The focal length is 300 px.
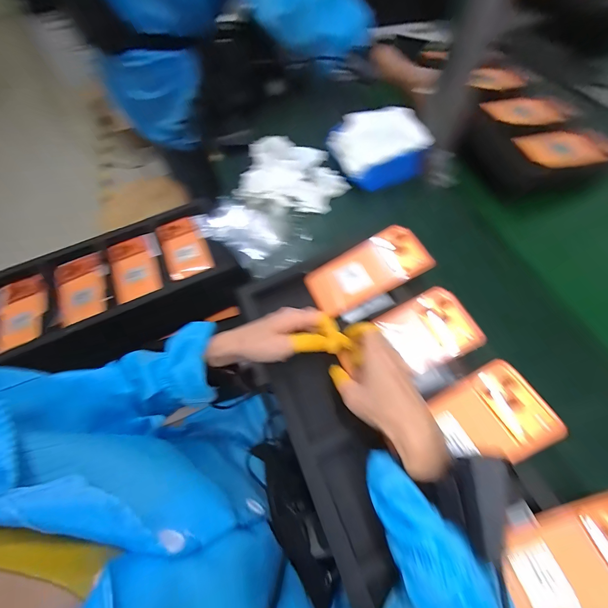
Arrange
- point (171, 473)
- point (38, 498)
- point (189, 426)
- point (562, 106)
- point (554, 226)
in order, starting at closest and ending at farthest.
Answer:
point (38, 498)
point (171, 473)
point (189, 426)
point (562, 106)
point (554, 226)

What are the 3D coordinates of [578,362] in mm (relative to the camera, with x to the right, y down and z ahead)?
(352, 75, 381)

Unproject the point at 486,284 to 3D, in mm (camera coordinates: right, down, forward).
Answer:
(456, -49, 740)

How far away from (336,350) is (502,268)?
583mm

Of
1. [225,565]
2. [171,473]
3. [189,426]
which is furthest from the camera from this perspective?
[189,426]

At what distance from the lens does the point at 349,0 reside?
0.529m

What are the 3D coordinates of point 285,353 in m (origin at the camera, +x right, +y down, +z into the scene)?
(-0.020, 0.056, 0.335)

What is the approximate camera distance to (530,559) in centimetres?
26.5

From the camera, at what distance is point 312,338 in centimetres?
34.4

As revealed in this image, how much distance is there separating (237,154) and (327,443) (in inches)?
24.13

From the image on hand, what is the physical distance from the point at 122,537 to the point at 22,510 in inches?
2.18

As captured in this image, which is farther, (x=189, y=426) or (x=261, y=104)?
(x=261, y=104)

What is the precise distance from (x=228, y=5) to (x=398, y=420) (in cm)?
98.6

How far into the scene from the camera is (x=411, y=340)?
0.372 metres

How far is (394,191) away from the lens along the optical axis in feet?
1.805

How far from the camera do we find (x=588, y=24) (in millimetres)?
754

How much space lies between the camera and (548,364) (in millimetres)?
401

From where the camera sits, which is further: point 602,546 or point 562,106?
point 562,106

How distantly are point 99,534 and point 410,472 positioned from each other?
22.4 centimetres

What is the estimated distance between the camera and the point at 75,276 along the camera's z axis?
22.79 inches

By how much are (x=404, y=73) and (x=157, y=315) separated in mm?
570

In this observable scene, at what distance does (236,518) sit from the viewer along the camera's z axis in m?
0.253

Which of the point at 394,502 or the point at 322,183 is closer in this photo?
the point at 394,502
